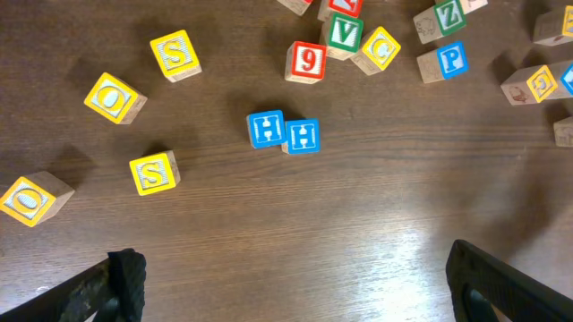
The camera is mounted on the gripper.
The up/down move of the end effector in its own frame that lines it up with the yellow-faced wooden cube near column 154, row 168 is 40 mm down.
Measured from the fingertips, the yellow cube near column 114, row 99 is 211 mm away.
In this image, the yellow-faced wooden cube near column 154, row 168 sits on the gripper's left.
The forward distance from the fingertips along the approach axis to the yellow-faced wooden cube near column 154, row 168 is 145 mm.
